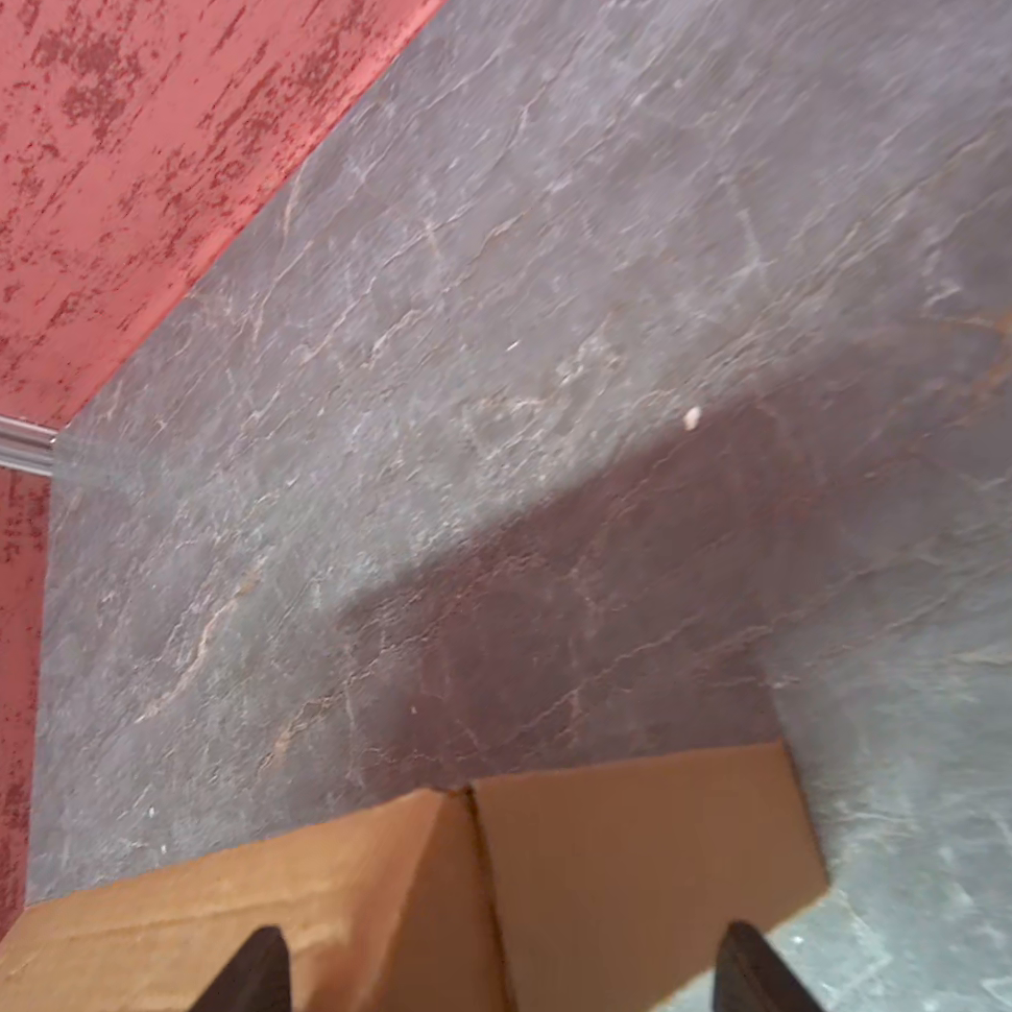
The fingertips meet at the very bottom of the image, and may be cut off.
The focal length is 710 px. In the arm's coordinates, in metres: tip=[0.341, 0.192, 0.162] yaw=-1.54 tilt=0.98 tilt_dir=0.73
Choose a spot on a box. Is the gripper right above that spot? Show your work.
Box: at (495, 917)
Spot straight below the gripper: (846, 837)
Error right in the picture ≈ -0.009 m
Error up in the picture ≈ 0.002 m
Picture right, in the arm's axes = (cos(yaw), sin(yaw)) = (cos(-1.54), sin(-1.54)) = (0.031, -1.000)
Picture up, in the arm's axes = (-sin(yaw), cos(yaw)) = (1.000, 0.031)
Move = error right × picture right + error up × picture up = -0.009 × (0.031, -1.000) + 0.002 × (1.000, 0.031) = (0.002, 0.009) m
Target = tip + move = (0.341, 0.192) + (0.002, 0.009) = (0.343, 0.201) m
Distance to move = √(0.002² + 0.009²) = 0.009 m
Lined up (within 0.02 m)? 0.009 < 0.02, so yes
